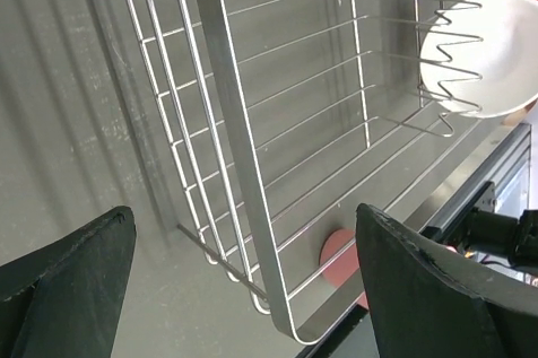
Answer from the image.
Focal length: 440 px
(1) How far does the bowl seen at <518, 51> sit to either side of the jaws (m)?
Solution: Just about 0.255 metres to the right.
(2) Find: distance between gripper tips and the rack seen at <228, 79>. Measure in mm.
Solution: The rack seen at <228, 79> is 53 millimetres away.
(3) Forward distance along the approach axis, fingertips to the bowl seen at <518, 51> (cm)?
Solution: That'd be 26.1 centimetres.
